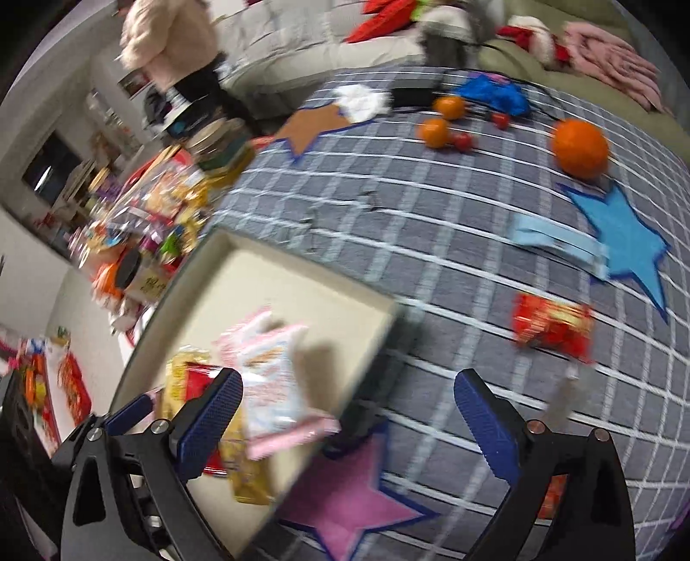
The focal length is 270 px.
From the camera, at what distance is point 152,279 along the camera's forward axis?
42.6 cm

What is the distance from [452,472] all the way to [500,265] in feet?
0.49

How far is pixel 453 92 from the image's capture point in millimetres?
281

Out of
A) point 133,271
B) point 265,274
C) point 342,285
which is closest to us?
point 342,285

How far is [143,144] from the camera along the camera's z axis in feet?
10.15

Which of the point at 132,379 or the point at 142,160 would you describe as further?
the point at 142,160

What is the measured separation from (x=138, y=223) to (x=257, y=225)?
0.49 metres

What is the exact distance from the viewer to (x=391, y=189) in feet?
0.78

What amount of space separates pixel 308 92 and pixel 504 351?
1381mm

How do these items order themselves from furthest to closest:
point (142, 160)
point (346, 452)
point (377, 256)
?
point (142, 160) > point (377, 256) > point (346, 452)

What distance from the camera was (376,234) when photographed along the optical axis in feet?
0.71

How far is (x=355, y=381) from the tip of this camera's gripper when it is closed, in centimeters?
1.4

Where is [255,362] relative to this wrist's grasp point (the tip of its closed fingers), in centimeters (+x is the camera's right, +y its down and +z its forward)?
(-6.0, 0.6, 2.9)

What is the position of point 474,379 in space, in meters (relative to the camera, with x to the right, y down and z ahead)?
(0.051, 0.034, 0.096)

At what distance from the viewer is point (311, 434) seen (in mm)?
125

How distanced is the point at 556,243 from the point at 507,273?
0.05m

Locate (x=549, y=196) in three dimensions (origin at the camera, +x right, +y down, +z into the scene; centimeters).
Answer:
(18.9, -9.2, 18.5)

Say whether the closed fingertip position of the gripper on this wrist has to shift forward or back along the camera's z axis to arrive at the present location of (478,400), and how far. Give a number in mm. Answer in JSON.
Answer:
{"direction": "back", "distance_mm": 46}

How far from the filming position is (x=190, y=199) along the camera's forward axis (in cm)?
49.6

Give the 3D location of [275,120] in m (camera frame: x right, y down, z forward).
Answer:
(-0.434, -1.036, 1.295)

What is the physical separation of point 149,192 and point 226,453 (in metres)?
0.65

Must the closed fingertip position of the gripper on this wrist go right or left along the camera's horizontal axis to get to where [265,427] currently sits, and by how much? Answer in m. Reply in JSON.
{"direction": "left", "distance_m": 0.048}

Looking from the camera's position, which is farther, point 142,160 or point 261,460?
point 142,160

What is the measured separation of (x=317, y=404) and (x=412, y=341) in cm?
7.7

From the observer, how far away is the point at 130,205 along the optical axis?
18.77 inches

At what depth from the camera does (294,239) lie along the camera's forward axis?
0.24 meters

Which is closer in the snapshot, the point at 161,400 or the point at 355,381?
the point at 355,381
